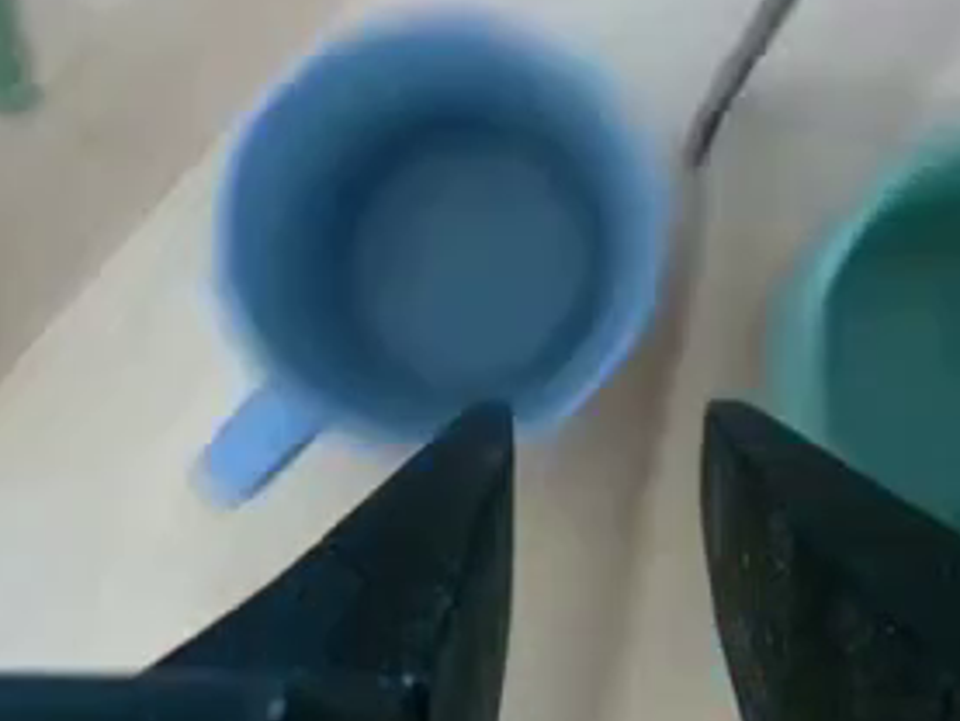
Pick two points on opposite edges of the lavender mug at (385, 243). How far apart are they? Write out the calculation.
Real size ≈ 9.2 cm
Edge pixels: (222, 287), (651, 173)
Apparent size = √((651 − 222)² + (287 − 173)²) = 444 px
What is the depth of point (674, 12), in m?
0.339
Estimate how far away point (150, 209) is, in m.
0.335
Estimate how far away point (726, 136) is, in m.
0.335
